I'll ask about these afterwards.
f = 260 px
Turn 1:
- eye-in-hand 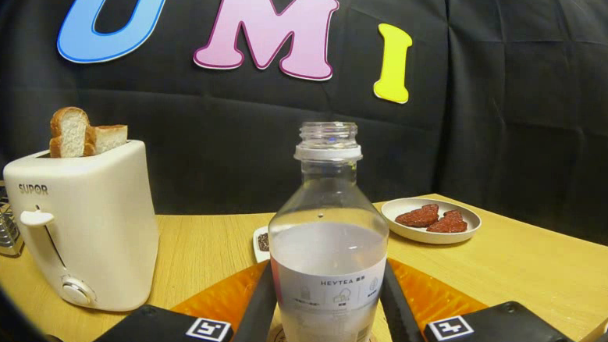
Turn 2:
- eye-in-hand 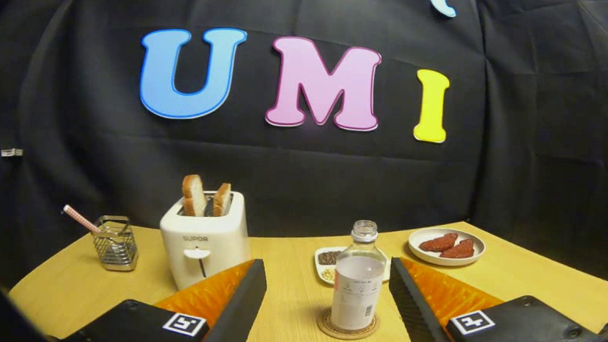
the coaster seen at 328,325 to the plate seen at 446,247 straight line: 39.5cm.
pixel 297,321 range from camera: 32.1cm.
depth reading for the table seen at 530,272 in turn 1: 23.9cm.
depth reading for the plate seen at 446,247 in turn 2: 53.6cm.
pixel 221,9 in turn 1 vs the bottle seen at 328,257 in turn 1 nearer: The bottle seen at 328,257 in turn 1.
